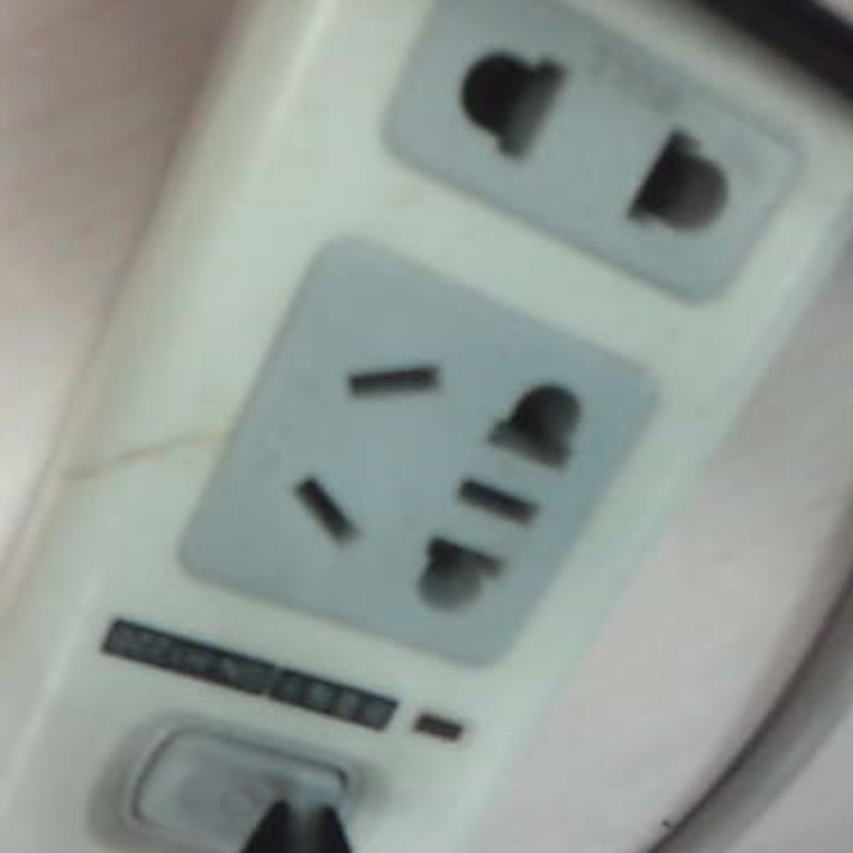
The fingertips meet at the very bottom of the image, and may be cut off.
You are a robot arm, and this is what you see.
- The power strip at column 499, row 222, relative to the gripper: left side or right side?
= right
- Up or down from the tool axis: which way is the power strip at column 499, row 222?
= up
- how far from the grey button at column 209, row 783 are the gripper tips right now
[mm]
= 13
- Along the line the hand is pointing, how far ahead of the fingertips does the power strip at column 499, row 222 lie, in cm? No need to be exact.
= 2
